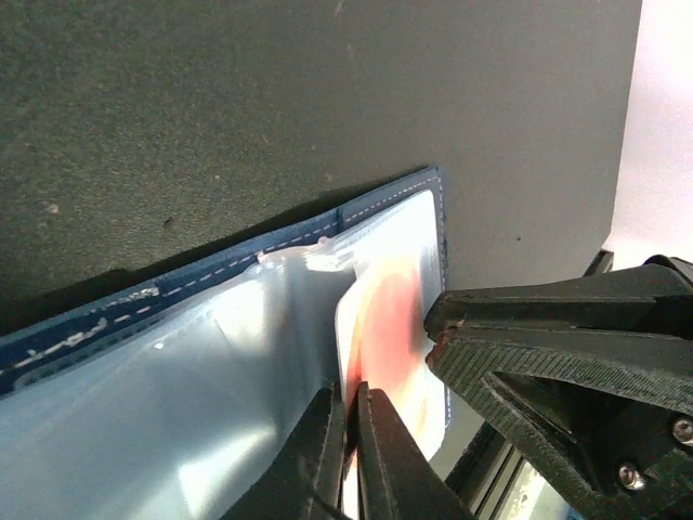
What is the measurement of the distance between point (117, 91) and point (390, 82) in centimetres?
7.2

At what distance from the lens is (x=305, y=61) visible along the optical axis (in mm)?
87

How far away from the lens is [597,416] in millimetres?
131

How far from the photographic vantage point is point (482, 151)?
16.8cm

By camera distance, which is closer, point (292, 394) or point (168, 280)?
point (168, 280)

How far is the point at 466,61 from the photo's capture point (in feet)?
0.475

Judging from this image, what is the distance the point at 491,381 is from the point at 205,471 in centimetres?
7.8

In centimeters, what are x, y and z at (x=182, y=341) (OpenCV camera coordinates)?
(-2.8, 1.3, 7.1)

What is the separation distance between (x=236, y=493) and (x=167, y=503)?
0.016 metres

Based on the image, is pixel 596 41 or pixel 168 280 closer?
pixel 168 280

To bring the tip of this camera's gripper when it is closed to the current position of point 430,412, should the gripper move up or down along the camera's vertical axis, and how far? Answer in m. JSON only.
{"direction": "down", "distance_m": 0.021}

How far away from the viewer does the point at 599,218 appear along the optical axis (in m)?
0.453

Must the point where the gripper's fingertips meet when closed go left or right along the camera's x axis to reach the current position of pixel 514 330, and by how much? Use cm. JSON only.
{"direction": "right", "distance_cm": 4.4}

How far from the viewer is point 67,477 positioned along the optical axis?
59 mm

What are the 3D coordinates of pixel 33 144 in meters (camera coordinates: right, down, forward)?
(-0.040, -0.015, 0.053)

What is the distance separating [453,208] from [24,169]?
0.129 meters

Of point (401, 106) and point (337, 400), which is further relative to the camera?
point (401, 106)

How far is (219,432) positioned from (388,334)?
0.054 m

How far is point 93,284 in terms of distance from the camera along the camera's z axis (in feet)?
0.201

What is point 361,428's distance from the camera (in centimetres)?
7.3

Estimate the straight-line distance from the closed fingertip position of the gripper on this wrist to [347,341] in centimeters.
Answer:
1.5

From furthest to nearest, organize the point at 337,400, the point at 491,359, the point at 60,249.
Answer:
the point at 491,359 > the point at 337,400 > the point at 60,249

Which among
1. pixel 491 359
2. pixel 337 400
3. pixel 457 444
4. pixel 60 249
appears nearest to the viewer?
pixel 60 249

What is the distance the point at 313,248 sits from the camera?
93 mm

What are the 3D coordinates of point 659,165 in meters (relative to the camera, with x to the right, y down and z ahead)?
(0.397, -0.125, 0.534)

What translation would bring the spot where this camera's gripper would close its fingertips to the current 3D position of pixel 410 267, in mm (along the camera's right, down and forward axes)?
(18, -32, 31)

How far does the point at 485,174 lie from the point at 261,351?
128 mm
